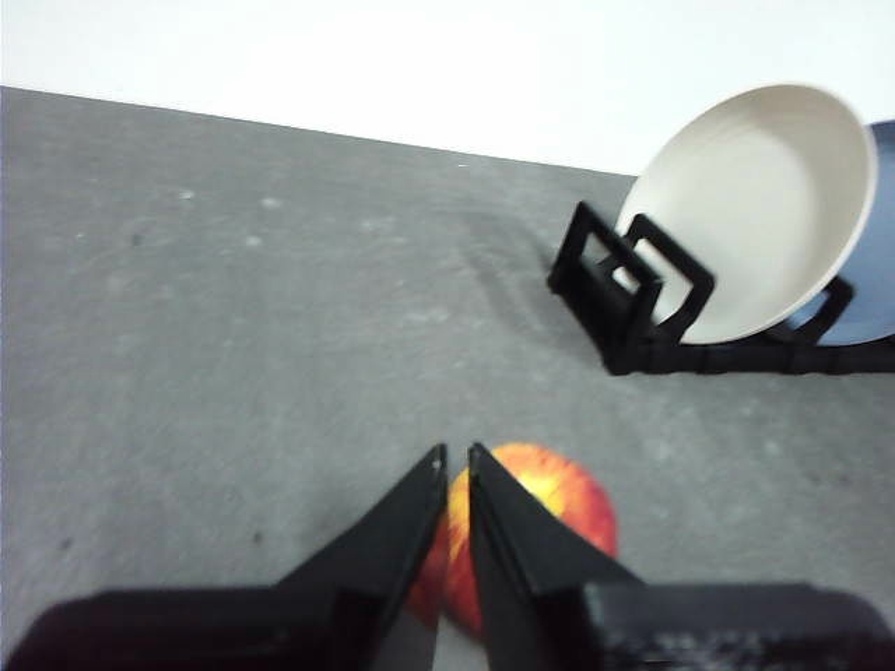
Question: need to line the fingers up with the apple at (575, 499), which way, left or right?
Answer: My answer: right.

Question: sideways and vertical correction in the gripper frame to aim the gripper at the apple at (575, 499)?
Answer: It's 0.046 metres right and 0.078 metres down.

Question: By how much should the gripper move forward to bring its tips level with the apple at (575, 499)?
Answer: Estimated 0.109 metres.

